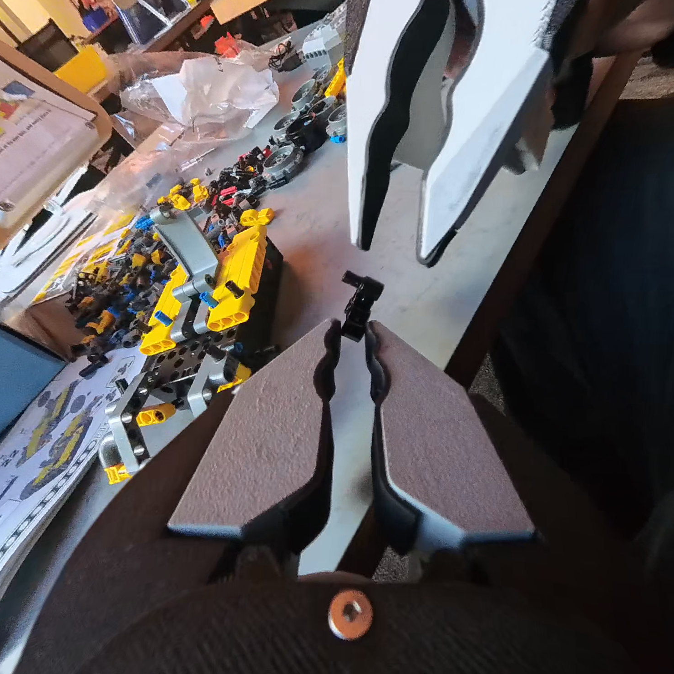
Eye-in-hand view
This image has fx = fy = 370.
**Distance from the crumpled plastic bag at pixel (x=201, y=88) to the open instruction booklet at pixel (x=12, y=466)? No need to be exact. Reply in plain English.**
approx 422mm

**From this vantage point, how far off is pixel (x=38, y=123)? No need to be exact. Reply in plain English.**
Somewhere near 532mm.

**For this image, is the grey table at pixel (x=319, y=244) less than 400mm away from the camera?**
yes

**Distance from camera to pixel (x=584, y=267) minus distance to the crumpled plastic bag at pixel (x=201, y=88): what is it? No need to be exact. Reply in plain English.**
Depth difference is -207mm.

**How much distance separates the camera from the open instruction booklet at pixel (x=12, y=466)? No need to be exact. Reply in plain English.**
The depth is 251mm.

